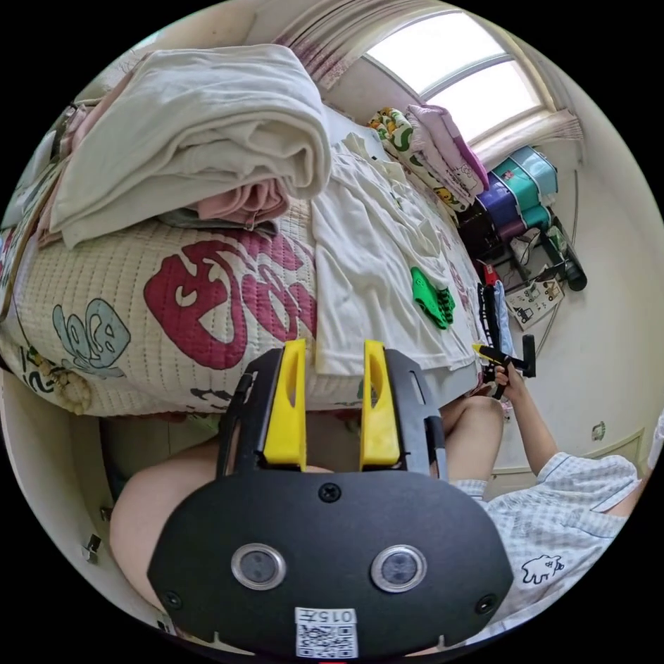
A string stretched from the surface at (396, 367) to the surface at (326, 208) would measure 30 cm.
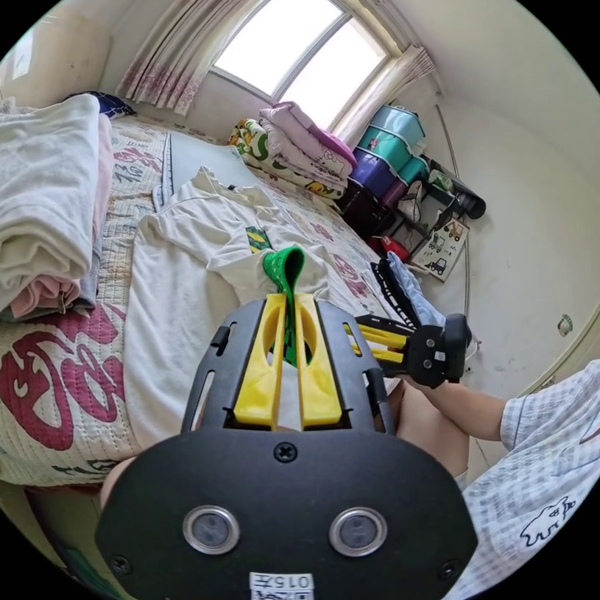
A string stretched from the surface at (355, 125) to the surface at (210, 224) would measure 223 cm.
